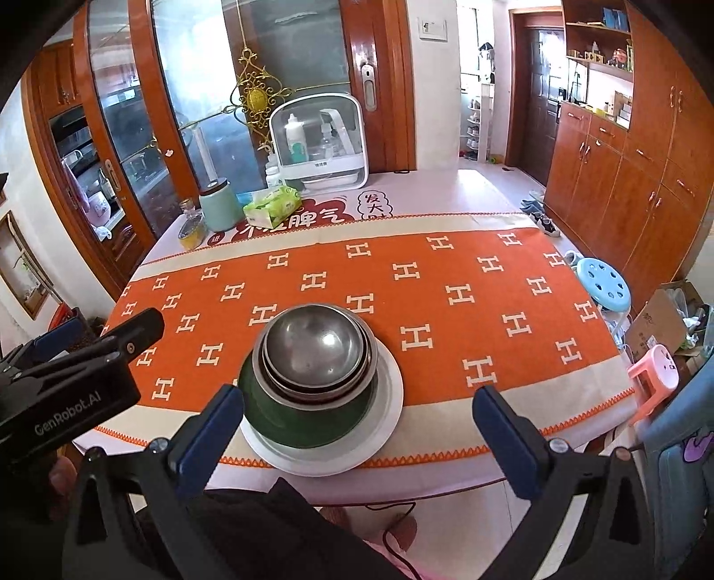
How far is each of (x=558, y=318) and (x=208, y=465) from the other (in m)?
0.514

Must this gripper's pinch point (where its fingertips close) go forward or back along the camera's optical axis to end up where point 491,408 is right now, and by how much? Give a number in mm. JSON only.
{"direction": "back", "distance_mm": 29}

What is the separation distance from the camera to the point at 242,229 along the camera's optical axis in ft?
2.247

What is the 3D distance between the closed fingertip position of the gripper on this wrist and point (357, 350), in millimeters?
178

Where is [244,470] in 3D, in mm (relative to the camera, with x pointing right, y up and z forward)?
(-148, -213, 288)

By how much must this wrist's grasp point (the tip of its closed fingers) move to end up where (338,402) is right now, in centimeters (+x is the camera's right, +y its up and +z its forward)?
(-2.3, -6.6, 15.1)

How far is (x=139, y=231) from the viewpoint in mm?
907

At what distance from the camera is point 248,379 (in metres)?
0.329

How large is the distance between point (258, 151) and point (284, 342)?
779 millimetres

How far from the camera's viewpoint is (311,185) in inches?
28.84

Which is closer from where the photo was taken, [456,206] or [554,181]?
[456,206]

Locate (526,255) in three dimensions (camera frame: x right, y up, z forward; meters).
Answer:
(0.362, 0.112, 0.499)

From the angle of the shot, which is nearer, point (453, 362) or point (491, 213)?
point (453, 362)

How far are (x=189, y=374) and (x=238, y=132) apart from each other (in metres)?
0.769

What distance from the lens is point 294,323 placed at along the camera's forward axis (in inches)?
12.53

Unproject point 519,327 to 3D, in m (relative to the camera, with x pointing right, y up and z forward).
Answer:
(0.263, -0.033, 0.389)

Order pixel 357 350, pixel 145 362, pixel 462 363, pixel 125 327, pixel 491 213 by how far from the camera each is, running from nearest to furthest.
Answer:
pixel 125 327 → pixel 357 350 → pixel 462 363 → pixel 145 362 → pixel 491 213

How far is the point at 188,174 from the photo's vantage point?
2.483ft

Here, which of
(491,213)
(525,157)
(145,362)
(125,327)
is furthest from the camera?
(525,157)

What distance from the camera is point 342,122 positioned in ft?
1.959

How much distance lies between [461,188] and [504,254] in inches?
12.84

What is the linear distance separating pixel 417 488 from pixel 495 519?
2.756 ft

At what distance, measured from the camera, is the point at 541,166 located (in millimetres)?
2233

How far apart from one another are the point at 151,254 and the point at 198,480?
911 mm

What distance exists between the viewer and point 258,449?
292mm

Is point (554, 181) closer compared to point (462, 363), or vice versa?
point (462, 363)

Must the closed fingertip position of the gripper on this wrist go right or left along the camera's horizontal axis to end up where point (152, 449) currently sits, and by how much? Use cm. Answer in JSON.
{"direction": "left", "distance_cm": 7.3}
